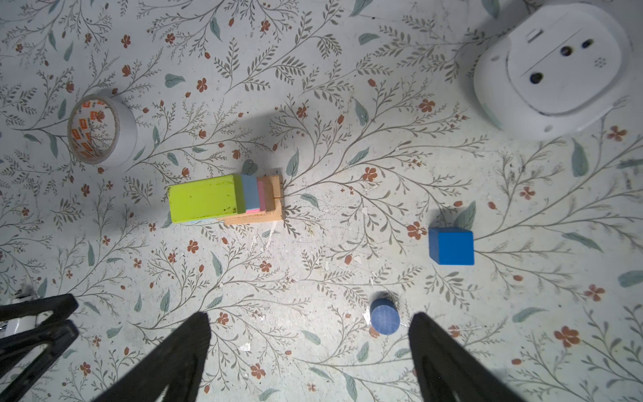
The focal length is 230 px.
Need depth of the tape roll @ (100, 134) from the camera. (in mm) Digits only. 333
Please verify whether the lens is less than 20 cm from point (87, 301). no
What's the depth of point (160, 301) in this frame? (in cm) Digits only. 31.1
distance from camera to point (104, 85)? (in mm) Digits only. 332
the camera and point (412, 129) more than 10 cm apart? yes
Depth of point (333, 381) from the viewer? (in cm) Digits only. 26.3
